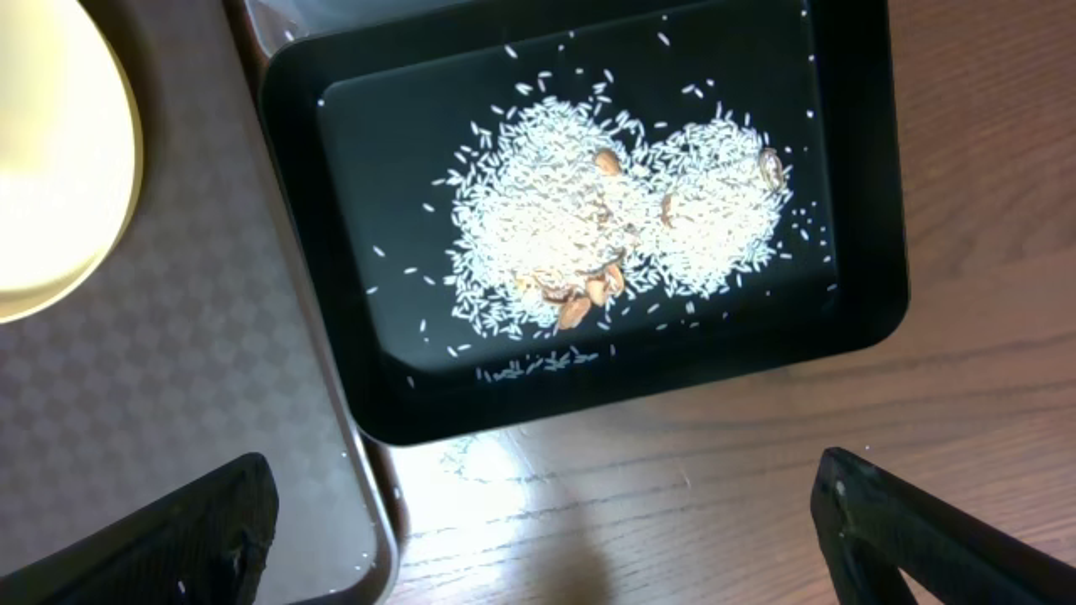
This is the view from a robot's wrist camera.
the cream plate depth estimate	26.2 centimeters
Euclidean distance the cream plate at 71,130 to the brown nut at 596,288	26.8 centimeters
